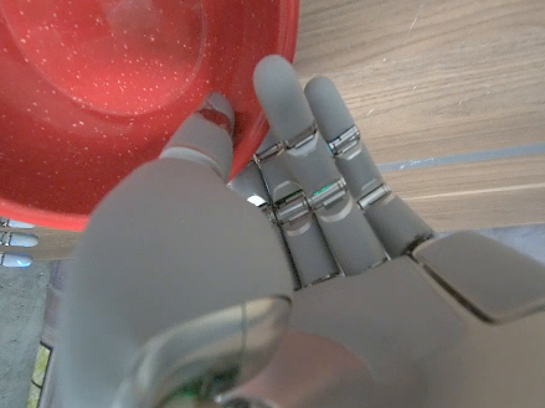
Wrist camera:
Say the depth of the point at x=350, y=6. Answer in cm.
18.7 cm or so.
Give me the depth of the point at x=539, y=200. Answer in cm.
The depth is 42.5 cm.
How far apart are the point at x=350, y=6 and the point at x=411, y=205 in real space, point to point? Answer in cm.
~34.2 cm
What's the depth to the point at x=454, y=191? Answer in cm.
The depth is 40.8 cm.
